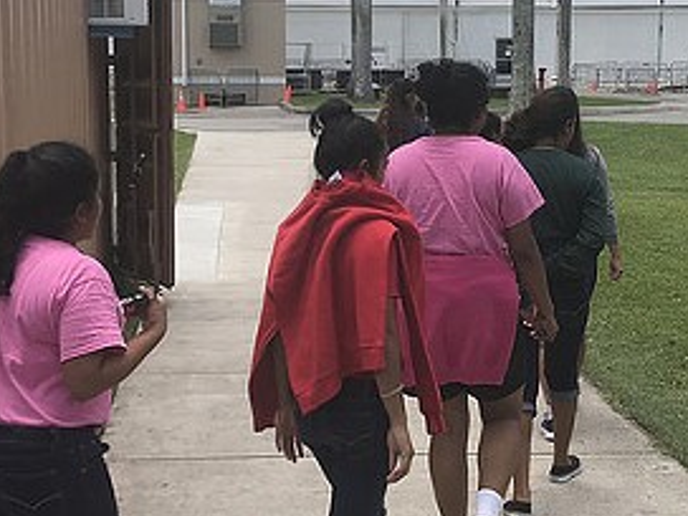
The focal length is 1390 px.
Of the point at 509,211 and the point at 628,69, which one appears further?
the point at 628,69

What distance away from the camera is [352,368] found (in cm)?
359

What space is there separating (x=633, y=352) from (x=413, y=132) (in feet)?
10.6

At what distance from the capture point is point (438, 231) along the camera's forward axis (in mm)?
4473

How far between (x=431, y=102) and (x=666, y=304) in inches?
239

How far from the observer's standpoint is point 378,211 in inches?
144

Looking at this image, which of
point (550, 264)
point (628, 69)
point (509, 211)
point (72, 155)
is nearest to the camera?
point (72, 155)

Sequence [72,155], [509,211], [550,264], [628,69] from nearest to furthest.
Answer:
[72,155] < [509,211] < [550,264] < [628,69]

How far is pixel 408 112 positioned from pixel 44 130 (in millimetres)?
1917

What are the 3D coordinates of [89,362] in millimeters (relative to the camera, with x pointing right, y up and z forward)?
(-562, -231, 3075)

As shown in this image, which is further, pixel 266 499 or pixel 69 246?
pixel 266 499

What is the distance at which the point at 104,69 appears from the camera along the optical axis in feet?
30.3

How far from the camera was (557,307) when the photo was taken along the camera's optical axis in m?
5.49

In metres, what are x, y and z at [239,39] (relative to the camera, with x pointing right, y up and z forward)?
(-3.28, 6.84, 43.17)

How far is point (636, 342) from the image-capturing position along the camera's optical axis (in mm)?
8810

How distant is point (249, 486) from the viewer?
580cm

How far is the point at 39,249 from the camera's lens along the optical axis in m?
3.17

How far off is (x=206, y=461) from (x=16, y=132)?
5.47 feet

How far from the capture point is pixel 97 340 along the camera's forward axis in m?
3.06

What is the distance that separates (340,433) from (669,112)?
131ft

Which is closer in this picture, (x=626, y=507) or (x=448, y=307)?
(x=448, y=307)

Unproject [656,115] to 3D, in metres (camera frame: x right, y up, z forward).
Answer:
(9.16, 4.19, 40.61)

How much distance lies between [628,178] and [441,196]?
1719 centimetres
